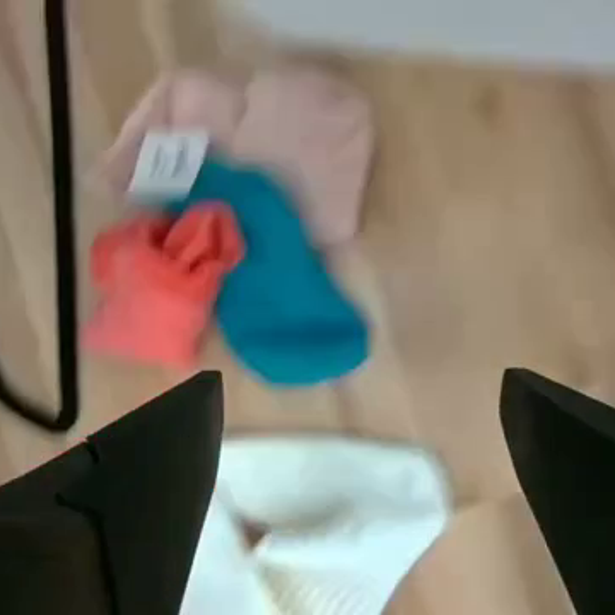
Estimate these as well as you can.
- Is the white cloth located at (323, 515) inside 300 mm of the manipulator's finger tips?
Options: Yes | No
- Yes
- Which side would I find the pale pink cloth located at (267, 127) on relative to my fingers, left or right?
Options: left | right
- left
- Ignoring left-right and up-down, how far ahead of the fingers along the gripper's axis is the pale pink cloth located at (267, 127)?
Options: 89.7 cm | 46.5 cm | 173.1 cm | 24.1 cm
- 24.1 cm
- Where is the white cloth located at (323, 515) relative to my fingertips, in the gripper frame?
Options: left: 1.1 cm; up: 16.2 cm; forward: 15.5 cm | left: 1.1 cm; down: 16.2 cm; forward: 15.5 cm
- left: 1.1 cm; down: 16.2 cm; forward: 15.5 cm
